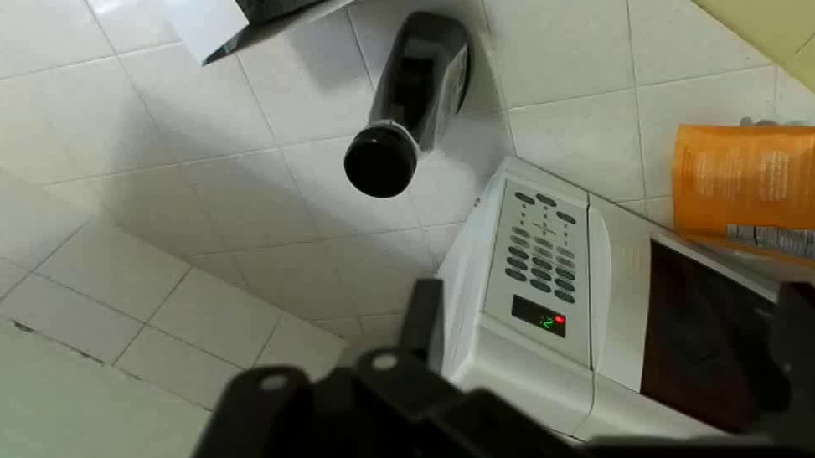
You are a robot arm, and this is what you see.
Find the true width of the bottle. In mm, please. Tell me briefly. Answer: I'd put it at 50 millimetres.
Say the depth of the bottle. In mm, please. Tell me briefly. Answer: It's roughly 410 millimetres from the lens.
For this image, determine the depth of the box. In mm, please. Tell me briefly. Answer: Estimated at 369 millimetres.
